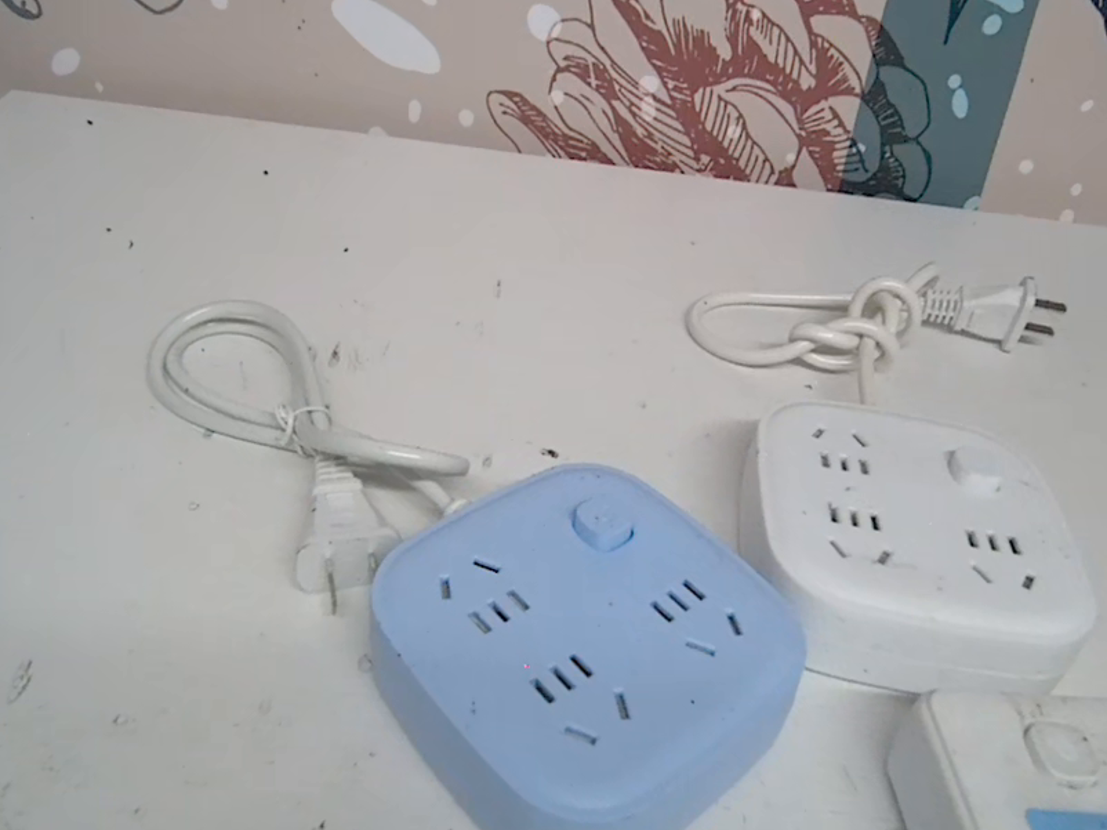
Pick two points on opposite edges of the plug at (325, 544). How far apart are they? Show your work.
Real span ≈ 3.3 cm
Edges: (297, 582), (366, 492)
Span in the image = √((366 − 297)² + (582 − 492)²) = 113 px
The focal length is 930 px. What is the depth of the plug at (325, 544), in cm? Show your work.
Distance from the camera = focal length × real span / span in the image = 930 × 3.3 / 113 = 27.2 cm
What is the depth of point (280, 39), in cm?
53.7
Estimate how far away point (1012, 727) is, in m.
0.229
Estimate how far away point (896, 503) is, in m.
0.292
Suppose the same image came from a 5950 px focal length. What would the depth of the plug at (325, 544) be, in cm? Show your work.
Distance from the camera = focal length × real span / span in the image = 5950 × 3.3 / 113 = 173.8 cm
